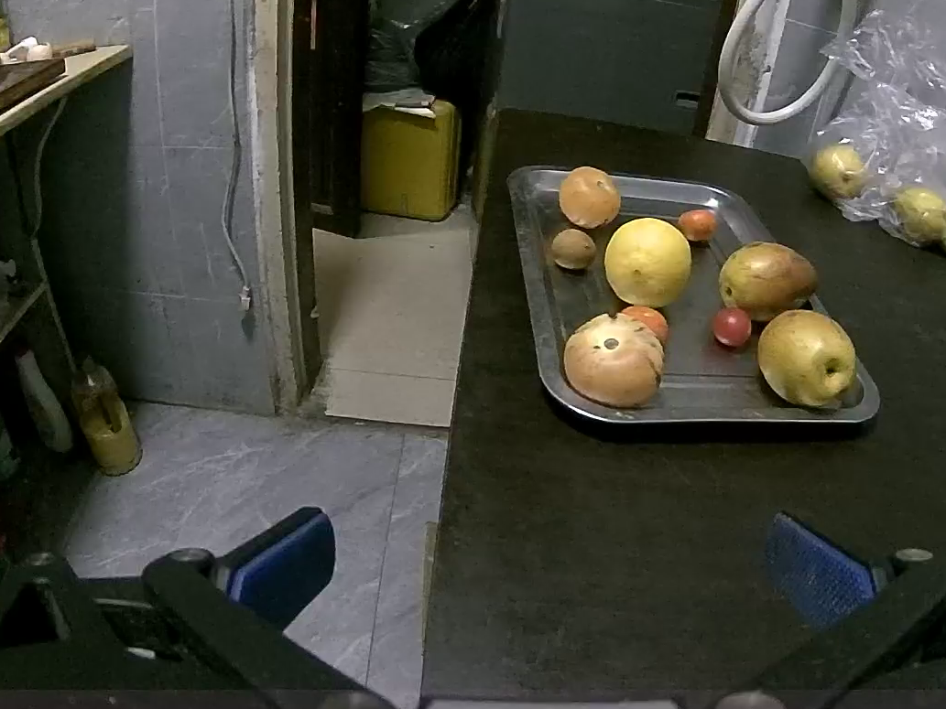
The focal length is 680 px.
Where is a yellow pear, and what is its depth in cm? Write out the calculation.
Location: (808, 355)
Edges: (807, 310), (807, 408)
Size in pixels = 408 - 310 = 98 px
Physical size ≈ 5.4 cm
Distance from the camera = focal length * physical size / size in pixels = 680 * 5.4 / 98 = 37.5 cm
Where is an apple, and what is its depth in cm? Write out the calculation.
Location: (613, 359)
Edges: (562, 361), (664, 361)
Size in pixels = 664 - 562 = 102 px
Physical size ≈ 5.1 cm
Distance from the camera = focal length * physical size / size in pixels = 680 * 5.1 / 102 = 34.0 cm
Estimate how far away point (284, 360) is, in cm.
124.4
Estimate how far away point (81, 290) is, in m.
1.10
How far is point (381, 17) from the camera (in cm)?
169.0
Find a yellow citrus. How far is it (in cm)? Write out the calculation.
Location: (647, 262)
Edges: (604, 262), (691, 262)
Size in pixels = 691 - 604 = 87 px
Physical size ≈ 5.4 cm
Distance from the camera = focal length * physical size / size in pixels = 680 * 5.4 / 87 = 42.2 cm
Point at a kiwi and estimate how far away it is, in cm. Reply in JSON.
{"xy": [574, 248], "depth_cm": 45.0}
